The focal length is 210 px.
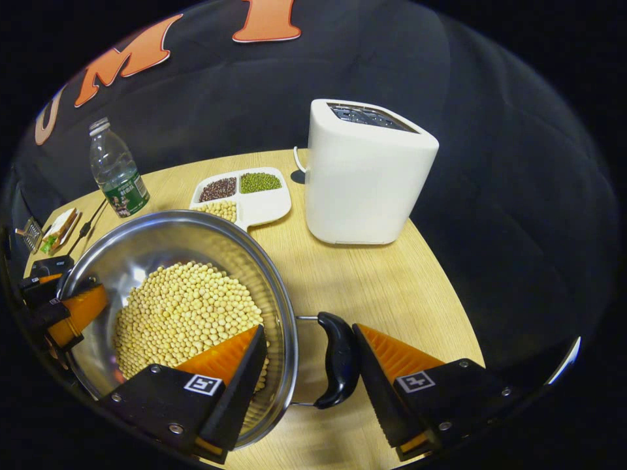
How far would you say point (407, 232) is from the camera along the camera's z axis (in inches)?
11.20

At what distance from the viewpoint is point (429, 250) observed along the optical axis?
0.854ft

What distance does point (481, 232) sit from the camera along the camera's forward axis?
47.3 centimetres

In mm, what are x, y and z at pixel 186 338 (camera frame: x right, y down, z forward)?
(-117, 109, 145)

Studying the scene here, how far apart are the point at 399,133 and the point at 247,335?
0.704ft

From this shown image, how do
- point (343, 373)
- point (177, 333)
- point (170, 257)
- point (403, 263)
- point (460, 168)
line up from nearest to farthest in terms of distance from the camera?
point (343, 373)
point (177, 333)
point (170, 257)
point (403, 263)
point (460, 168)

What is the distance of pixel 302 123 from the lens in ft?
1.587

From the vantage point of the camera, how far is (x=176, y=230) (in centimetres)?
18.5

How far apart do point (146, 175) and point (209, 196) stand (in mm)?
308

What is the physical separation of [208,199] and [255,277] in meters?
0.211

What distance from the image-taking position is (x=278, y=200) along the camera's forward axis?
0.301m

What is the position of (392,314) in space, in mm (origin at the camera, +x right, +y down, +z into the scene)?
(83, 93, 191)

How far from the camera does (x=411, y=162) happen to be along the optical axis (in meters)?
0.166

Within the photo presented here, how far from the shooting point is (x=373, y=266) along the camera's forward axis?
23.7 cm

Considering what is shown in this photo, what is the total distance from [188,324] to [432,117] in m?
0.749

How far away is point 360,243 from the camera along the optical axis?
24.7cm

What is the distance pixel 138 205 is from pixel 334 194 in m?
0.253

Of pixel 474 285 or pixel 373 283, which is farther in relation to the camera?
pixel 474 285

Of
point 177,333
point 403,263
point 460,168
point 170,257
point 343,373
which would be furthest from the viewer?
point 460,168

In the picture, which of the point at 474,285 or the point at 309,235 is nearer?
the point at 309,235

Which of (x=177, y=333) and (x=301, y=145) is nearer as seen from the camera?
(x=177, y=333)

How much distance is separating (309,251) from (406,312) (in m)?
0.137

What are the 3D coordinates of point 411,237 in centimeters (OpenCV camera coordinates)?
(14.1, 0.4, 27.6)
